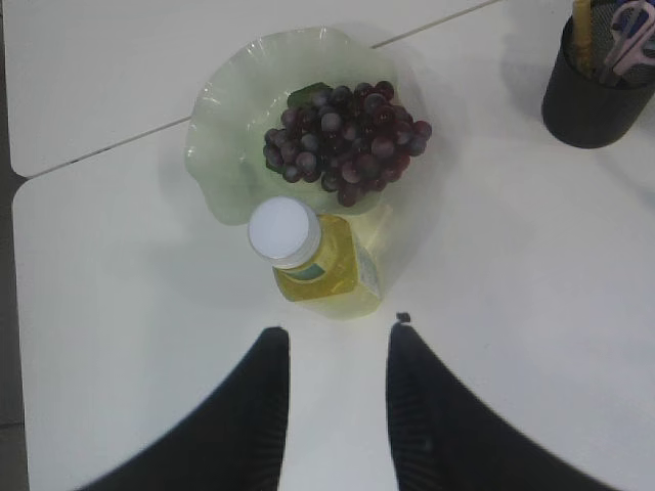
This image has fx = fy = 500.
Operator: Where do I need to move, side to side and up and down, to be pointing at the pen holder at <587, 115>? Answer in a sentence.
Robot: Move 8.1 in right and 0.6 in up to align with the pen holder.
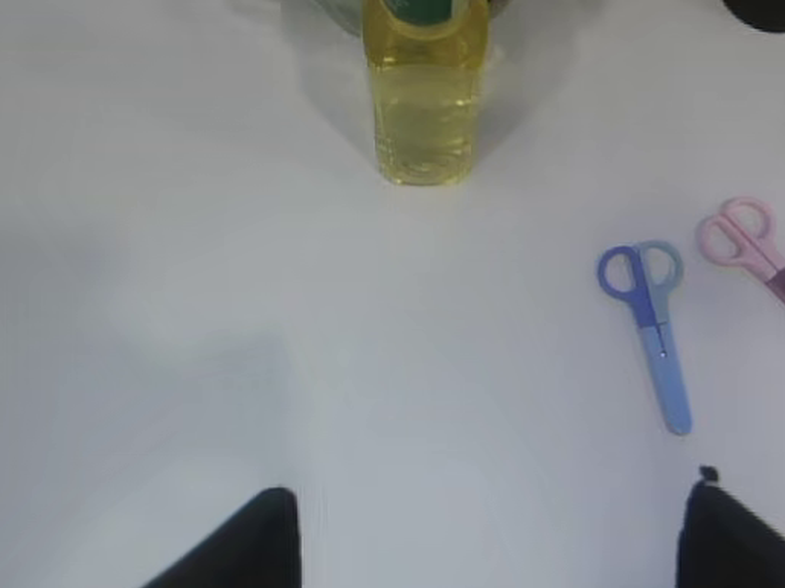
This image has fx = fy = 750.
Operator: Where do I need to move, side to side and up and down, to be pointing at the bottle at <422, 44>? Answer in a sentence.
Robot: Move 1.2 in left and 3.1 in up to align with the bottle at <422, 44>.
